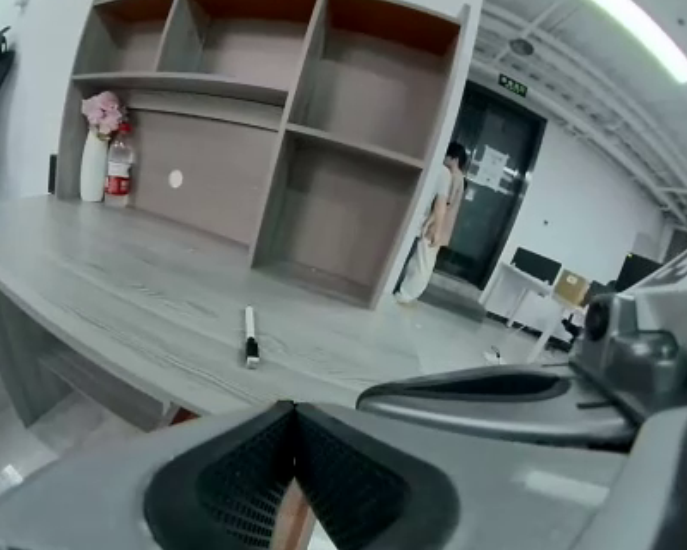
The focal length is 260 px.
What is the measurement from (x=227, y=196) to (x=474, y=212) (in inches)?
129.21

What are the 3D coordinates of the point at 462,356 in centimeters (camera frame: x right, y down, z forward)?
(101.2, 67.2, 209.5)

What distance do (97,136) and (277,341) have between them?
0.71m

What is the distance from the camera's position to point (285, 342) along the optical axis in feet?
1.01

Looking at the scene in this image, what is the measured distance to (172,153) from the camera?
0.53 meters

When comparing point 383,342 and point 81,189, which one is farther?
point 81,189

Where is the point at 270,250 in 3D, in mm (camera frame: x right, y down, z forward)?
(-165, -58, 571)

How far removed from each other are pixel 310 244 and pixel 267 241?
0.349ft

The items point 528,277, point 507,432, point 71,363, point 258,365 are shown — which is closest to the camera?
point 507,432

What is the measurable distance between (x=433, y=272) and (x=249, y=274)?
127.52 inches

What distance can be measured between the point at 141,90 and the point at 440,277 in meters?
3.41

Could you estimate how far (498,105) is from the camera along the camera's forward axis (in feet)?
8.90

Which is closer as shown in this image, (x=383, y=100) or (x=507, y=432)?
(x=507, y=432)

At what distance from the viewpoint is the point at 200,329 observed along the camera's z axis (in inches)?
10.38

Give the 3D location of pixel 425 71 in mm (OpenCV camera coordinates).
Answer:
(188, -426, 472)

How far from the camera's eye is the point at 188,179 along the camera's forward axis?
554 millimetres

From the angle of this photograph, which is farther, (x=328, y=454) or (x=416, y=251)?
(x=416, y=251)

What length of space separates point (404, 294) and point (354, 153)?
7.337ft

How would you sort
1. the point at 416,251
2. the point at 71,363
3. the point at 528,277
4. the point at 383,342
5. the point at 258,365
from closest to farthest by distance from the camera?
the point at 258,365 → the point at 383,342 → the point at 71,363 → the point at 416,251 → the point at 528,277

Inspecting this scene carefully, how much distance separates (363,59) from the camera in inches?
18.39

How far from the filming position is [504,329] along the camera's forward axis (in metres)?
3.20

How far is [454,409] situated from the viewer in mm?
89

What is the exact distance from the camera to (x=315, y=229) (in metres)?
0.58
